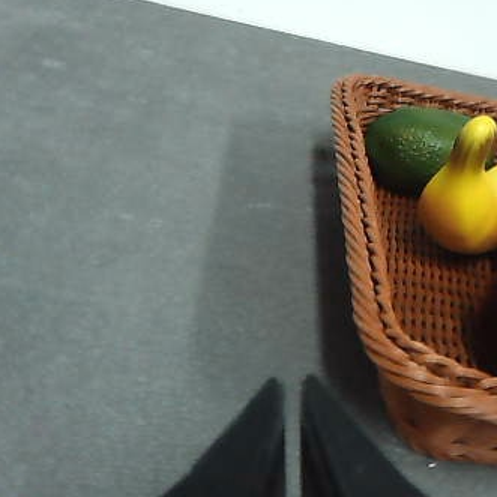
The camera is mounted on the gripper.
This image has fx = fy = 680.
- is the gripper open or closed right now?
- It looks closed or nearly closed, with just a thin gap between the fingers.
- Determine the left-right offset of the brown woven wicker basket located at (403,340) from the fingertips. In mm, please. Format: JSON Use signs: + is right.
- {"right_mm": 36}
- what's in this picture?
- A brown woven basket holding a green avocado-like item and a yellow gourd- or pear-shaped item sits on a grey surface, with dark gripper fingers at the bottom edge.
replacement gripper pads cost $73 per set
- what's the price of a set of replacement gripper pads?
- $73 per set
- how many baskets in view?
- one basket
